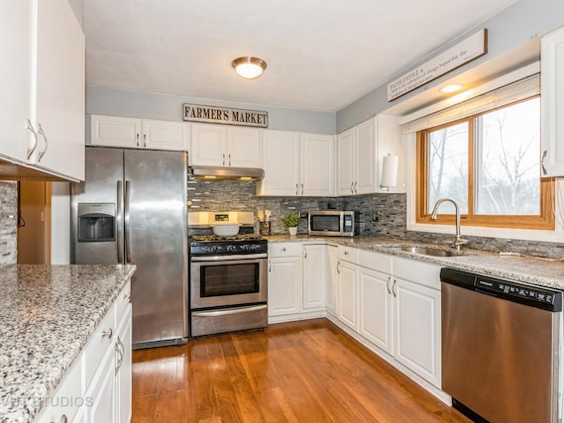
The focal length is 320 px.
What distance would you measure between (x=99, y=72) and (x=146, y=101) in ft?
1.67

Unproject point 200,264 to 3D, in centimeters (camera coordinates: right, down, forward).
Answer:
(-76, 49, 294)

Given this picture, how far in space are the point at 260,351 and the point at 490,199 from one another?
7.17 ft

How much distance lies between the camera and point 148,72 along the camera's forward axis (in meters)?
2.72

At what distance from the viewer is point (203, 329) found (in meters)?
2.92

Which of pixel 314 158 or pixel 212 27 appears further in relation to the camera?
pixel 314 158

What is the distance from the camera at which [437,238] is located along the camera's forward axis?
111 inches

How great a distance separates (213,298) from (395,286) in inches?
63.7

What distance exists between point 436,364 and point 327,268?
1.52 meters

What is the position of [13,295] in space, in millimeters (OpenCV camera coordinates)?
(-957, 300, 1100)

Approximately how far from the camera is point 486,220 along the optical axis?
2.50m

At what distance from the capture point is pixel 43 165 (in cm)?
108

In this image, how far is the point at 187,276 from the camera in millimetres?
2888

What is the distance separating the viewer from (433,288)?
2052mm

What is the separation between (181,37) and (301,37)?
0.82 m

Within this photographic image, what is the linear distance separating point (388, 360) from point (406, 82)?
2.23 m

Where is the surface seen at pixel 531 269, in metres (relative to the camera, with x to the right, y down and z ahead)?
(1.25, 0.29, 1.66)

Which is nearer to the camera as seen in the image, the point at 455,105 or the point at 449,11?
the point at 449,11

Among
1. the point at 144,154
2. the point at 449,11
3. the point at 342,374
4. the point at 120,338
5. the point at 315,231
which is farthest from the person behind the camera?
the point at 315,231

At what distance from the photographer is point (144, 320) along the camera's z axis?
8.99 feet

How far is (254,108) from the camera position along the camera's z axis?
3.57m

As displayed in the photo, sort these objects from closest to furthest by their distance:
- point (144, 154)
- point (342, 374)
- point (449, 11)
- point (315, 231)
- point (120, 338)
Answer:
point (120, 338)
point (449, 11)
point (342, 374)
point (144, 154)
point (315, 231)

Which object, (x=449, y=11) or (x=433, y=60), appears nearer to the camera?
(x=449, y=11)
